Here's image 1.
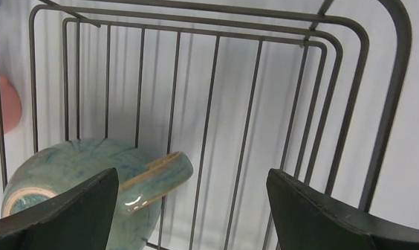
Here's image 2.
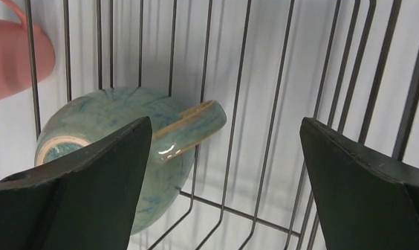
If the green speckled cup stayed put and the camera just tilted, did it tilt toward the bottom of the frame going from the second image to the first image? no
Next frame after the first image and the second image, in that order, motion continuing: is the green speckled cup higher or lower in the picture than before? higher
